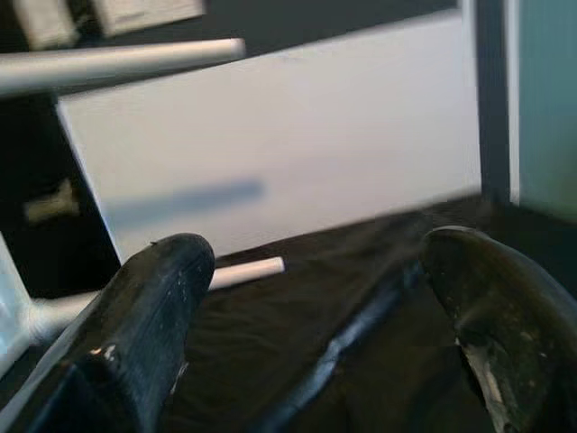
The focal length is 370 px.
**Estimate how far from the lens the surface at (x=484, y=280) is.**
7.4 cm.

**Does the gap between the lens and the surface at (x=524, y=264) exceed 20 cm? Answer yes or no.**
No.

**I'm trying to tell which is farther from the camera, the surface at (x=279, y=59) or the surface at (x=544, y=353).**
The surface at (x=279, y=59).

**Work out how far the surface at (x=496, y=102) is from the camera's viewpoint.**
71.2 cm.

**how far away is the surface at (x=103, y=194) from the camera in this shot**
70.6 cm.

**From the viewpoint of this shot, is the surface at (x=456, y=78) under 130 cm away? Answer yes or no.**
Yes.

